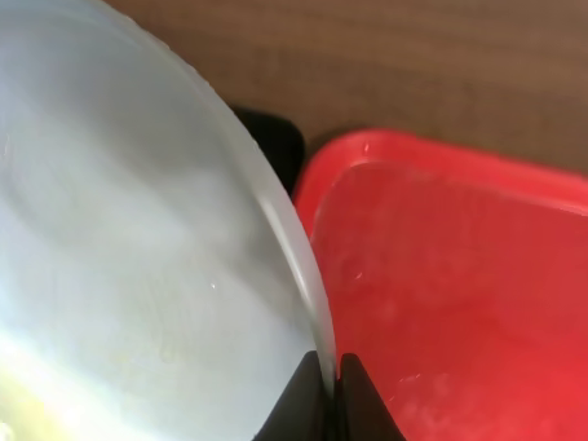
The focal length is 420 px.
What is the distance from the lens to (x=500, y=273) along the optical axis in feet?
0.806

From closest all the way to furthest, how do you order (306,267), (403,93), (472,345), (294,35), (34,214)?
1. (306,267)
2. (34,214)
3. (472,345)
4. (403,93)
5. (294,35)

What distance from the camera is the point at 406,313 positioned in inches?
9.46

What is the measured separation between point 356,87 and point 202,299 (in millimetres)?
248

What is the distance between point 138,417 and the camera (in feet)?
0.422

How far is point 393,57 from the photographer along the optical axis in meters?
0.323

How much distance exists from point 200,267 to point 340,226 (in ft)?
0.556

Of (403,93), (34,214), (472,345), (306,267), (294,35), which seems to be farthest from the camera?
(294,35)

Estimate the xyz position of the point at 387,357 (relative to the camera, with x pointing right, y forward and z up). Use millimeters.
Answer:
(53, 231, -77)

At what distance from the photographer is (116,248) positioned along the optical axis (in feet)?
0.371

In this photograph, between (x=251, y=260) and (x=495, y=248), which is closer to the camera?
(x=251, y=260)

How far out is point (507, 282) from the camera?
24.3cm

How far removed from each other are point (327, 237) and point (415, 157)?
0.080 m

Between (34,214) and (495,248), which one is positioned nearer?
(34,214)

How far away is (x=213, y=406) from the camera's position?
0.117m

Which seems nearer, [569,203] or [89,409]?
[89,409]

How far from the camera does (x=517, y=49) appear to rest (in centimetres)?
31.9

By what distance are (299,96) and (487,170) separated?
0.473ft

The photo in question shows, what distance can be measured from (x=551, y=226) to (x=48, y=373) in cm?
27.2

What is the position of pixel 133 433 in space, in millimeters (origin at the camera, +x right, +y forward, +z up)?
(-48, 132, -65)

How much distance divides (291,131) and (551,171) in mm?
170

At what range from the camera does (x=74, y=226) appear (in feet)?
0.381

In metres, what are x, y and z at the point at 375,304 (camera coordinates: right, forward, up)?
(0.048, 0.244, -0.049)
